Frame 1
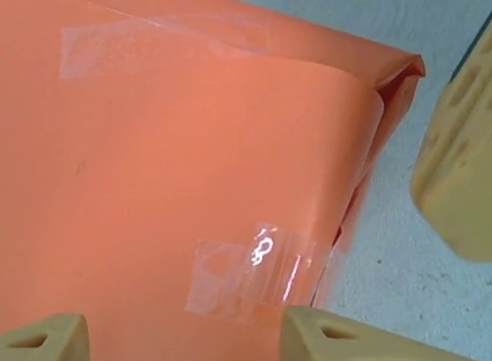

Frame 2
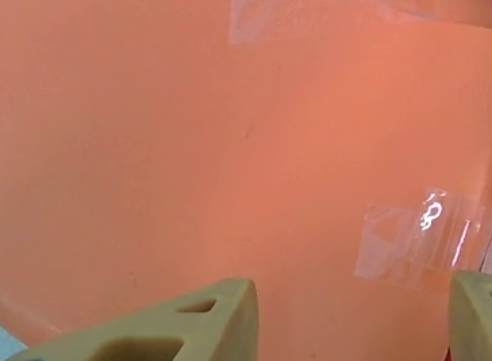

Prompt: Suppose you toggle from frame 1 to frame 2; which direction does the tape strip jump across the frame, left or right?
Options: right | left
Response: right

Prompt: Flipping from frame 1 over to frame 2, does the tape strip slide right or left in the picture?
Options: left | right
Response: right

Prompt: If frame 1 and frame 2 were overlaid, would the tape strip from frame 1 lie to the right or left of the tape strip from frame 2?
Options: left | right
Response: left

